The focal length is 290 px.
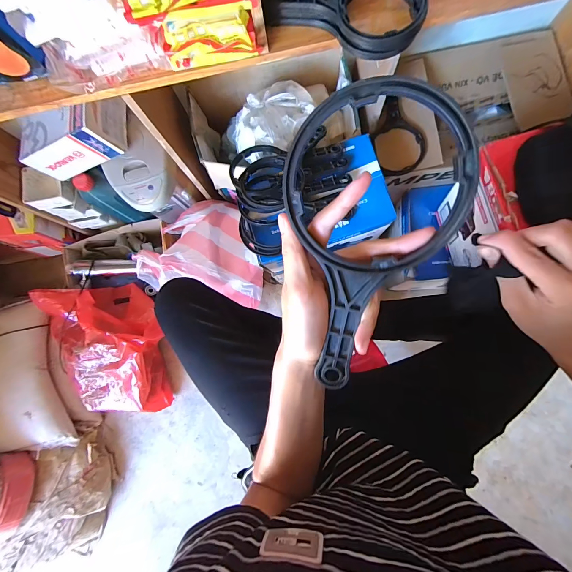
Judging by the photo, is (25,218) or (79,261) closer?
(25,218)

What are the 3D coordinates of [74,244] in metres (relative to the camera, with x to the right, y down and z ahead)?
(-0.735, -0.144, 1.007)

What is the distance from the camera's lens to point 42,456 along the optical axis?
1.013 metres

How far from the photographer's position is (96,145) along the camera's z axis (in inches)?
27.05

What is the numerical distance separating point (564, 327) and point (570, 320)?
0.041 ft

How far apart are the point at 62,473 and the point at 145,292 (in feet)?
2.301

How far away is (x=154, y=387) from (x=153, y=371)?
0.220 feet

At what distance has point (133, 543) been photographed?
1.095 meters

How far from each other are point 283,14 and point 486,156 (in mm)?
420

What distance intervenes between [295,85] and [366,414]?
740 millimetres

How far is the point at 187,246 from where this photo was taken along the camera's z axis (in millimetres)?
761

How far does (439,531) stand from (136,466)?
116.8cm

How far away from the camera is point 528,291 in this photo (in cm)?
25.8

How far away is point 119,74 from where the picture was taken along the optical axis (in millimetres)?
485

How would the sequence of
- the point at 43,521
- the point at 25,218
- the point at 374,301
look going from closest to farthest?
the point at 374,301 < the point at 25,218 < the point at 43,521

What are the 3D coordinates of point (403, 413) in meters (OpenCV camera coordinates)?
(0.213, 0.231, 0.526)

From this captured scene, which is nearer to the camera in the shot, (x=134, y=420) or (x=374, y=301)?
(x=374, y=301)

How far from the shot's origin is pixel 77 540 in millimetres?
1043

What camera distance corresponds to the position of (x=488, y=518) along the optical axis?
26.9 centimetres

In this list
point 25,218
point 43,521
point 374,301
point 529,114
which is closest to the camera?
point 374,301

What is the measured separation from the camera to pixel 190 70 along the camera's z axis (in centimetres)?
47.5

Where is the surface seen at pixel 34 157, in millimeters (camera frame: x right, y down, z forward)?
(-609, -310, 703)

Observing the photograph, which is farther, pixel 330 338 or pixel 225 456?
pixel 225 456
